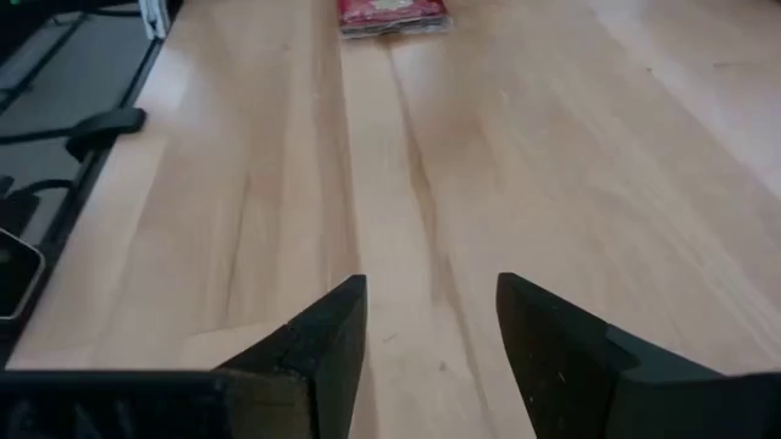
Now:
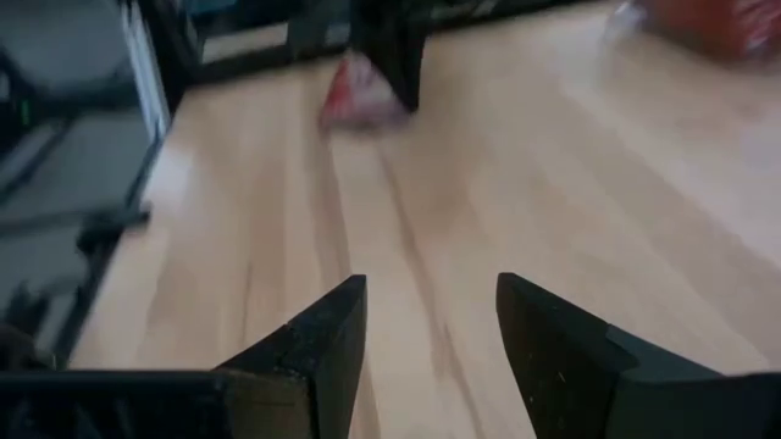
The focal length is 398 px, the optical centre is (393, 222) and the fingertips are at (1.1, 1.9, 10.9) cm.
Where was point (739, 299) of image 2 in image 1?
[762, 254]
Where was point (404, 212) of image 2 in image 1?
[414, 133]
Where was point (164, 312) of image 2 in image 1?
[156, 220]
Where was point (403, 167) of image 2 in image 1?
[417, 84]
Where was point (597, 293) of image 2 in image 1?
[608, 235]
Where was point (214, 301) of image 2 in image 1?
[207, 215]
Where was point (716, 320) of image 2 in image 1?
[735, 273]
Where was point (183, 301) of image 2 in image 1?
[175, 212]
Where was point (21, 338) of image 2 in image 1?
[9, 236]
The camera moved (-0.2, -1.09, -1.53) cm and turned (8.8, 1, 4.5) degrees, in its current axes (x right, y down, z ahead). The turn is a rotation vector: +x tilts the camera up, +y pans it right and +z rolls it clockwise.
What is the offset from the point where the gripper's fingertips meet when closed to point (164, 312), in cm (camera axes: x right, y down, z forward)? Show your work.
Match in image 1: (156, 220)
Lens distortion: small
Corrected for the turn = (156, 220) rotated by (-8.8, -1, -4.5) degrees = (146, 301)
Disparity in x = 146 - 164 = -18 px
Pixels from centre = 146 - 393 = -247 px
Depth = (focal length * move right - pixels from centre * move ahead) / disparity = (398 * (-0.2) - (-247) * (-1.53)) / (-18) = (-79.6 - 377.91) / (-18) = -457.51 / (-18) = 25.4 cm
Right of the camera ≈ -14.8 cm
Down from the camera ≈ 5.9 cm
From the fingertips = (right, down, depth) - fingertips = (-14.8, 5.9, 25.4) - (1.1, 1.9, 10.9) = (-15.9, 4.0, 14.5) cm
Between the fingers? no
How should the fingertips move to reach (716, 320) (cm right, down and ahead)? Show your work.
Match in image 1: (735, 273)
Lens distortion: small
Corrected for the turn = (735, 273) rotated by (-8.8, -1, -4.5) degrees = (737, 308)
Disparity in x = 737 - 716 = 21 px
Pixels from centre = 737 - 393 = 344 px
Depth = (focal length * move right - pixels from centre * move ahead) / disparity = (398 * (-0.2) - 344 * (-1.53)) / 21 = (-79.6 - (-526.32)) / 21 = 446.72 / 21 = 21.3 cm
Right of the camera ≈ 17.6 cm
Down from the camera ≈ 5.3 cm
From the fingertips = (right, down, depth) - fingertips = (17.6, 5.3, 21.3) - (1.1, 1.9, 10.9) = (16.5, 3.4, 10.4) cm
Between the fingers? no
